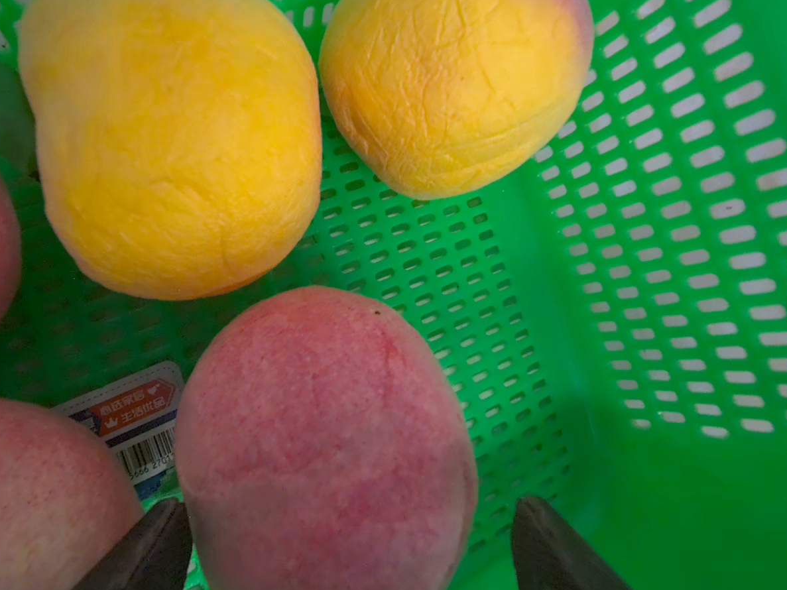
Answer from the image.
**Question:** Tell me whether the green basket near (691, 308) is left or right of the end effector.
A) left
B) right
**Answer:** B

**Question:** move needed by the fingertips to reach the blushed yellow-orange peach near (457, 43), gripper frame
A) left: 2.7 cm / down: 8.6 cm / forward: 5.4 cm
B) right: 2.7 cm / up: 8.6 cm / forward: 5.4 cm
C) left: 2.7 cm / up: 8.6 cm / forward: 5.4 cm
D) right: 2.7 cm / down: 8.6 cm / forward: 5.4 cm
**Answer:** B

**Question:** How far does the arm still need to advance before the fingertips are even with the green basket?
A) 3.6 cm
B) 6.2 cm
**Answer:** B

